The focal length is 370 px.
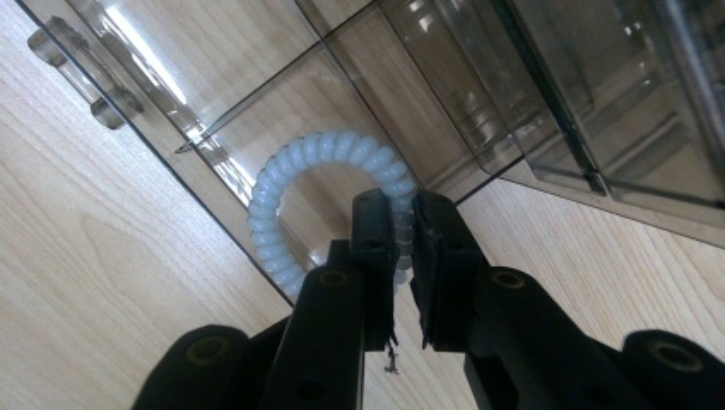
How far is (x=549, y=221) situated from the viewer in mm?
178

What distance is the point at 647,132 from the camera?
0.073 meters

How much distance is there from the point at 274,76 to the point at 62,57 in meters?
0.066

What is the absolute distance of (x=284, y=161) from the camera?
9.4cm

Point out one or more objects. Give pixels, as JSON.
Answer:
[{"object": "clear lid panel", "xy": [212, 103]}]

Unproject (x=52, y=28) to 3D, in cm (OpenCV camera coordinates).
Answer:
(-9.2, -5.3, 11.0)

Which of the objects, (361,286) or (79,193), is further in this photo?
(79,193)

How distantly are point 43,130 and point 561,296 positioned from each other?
0.239 metres

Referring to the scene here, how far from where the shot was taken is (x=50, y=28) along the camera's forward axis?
0.111m

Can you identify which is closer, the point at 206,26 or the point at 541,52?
the point at 541,52

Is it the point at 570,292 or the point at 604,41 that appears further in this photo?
the point at 570,292

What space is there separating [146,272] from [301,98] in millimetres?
98

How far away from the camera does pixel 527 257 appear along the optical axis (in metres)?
0.180

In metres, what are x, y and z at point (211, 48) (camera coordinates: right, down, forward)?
(-0.056, -0.058, 0.139)

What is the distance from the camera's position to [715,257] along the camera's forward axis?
0.646 feet

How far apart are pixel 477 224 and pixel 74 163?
169mm

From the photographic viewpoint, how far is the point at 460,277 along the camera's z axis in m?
0.076

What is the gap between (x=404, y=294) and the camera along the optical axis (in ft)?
0.577
